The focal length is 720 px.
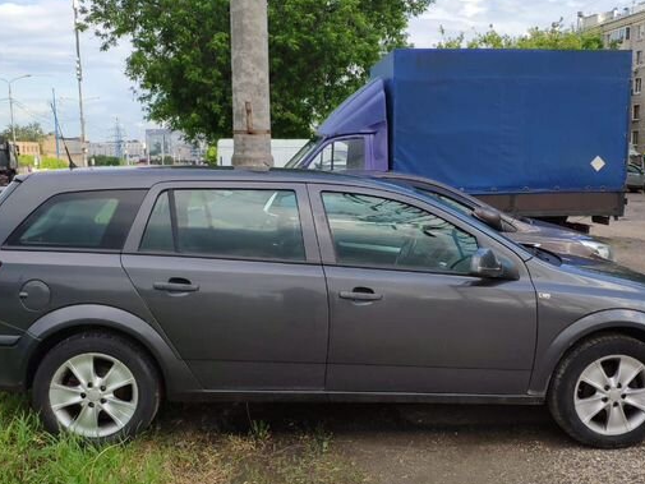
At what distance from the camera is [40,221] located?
4.02 m

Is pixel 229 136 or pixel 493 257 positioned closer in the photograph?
pixel 493 257

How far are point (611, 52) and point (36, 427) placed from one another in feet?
30.6

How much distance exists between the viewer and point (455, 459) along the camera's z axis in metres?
3.88

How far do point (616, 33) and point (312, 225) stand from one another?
268 ft

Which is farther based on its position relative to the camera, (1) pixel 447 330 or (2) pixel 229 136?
(2) pixel 229 136

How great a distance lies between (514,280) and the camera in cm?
392

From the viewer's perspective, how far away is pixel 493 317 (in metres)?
3.89

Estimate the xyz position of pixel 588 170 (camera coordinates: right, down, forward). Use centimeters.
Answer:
(377, -101, 1029)

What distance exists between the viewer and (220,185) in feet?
13.4

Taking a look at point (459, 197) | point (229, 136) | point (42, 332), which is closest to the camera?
point (42, 332)

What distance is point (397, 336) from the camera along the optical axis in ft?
12.7

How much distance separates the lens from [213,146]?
2863cm

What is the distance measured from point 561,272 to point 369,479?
1.56 m

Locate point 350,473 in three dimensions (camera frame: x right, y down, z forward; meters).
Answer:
(0.15, 1.19, 3.67)

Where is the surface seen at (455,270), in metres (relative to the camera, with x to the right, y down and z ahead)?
(0.73, 0.16, 3.97)

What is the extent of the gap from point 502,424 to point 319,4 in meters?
17.3

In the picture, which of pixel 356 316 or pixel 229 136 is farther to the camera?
pixel 229 136

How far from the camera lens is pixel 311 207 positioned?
4.05 m

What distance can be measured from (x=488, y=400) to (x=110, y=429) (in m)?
2.08

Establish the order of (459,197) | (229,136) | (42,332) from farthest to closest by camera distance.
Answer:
(229,136)
(459,197)
(42,332)

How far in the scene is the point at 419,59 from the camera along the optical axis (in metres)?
9.84

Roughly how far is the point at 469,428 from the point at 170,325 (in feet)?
6.22
